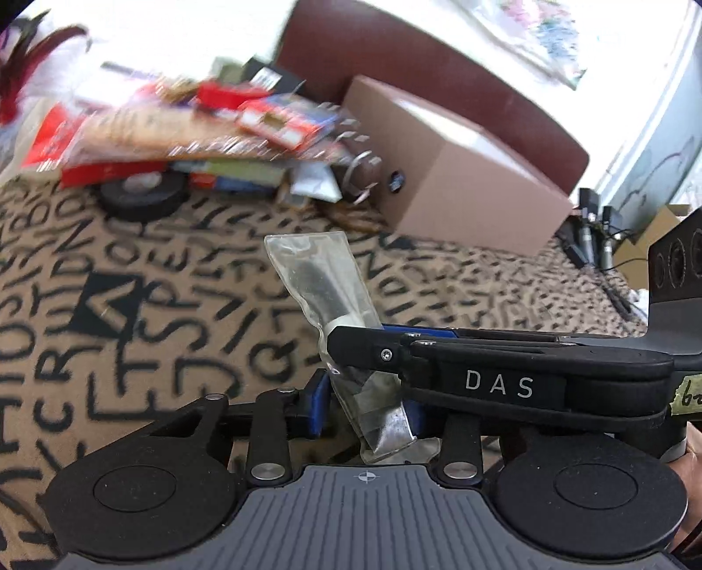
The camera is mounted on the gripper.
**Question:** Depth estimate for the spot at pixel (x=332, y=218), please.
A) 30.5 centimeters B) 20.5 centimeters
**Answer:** A)

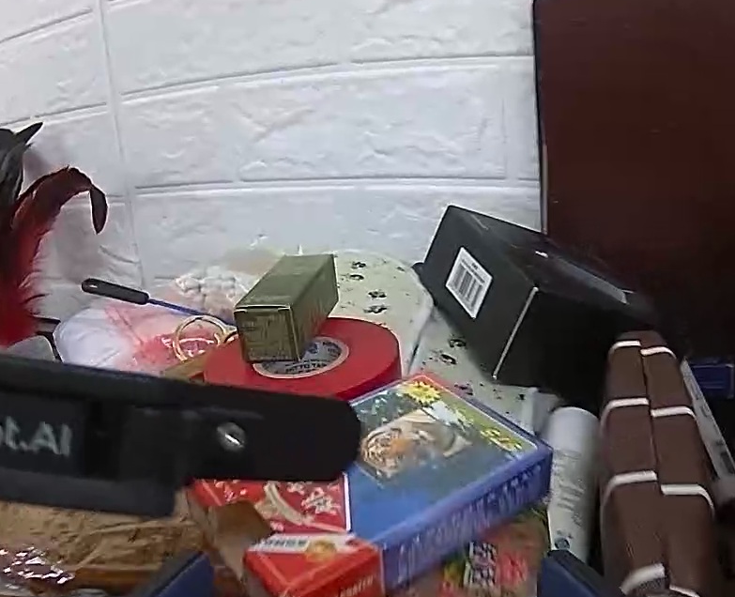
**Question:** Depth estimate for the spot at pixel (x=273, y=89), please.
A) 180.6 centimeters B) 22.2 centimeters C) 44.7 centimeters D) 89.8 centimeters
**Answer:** C)

